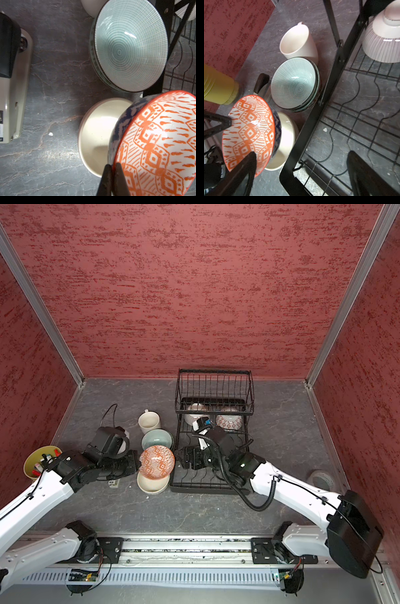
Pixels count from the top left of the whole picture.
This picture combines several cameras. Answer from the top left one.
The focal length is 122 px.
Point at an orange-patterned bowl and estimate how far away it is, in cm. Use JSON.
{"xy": [162, 147], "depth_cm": 15.4}
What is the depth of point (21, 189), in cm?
19.7
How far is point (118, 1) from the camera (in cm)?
14.4
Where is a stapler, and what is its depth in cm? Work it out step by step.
Pixel: (2, 77)
Opposite edges: (1, 143), (8, 16)
Span in pixels = √((8 - 1)² + (143 - 16)²) = 127 px
Real span ≈ 14.3 cm
Distance from the camera = focal length × real span / span in pixels = 122 × 14.3 / 127 = 13.7 cm
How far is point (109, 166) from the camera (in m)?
0.088
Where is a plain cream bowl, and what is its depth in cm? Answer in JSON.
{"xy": [98, 135], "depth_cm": 23.9}
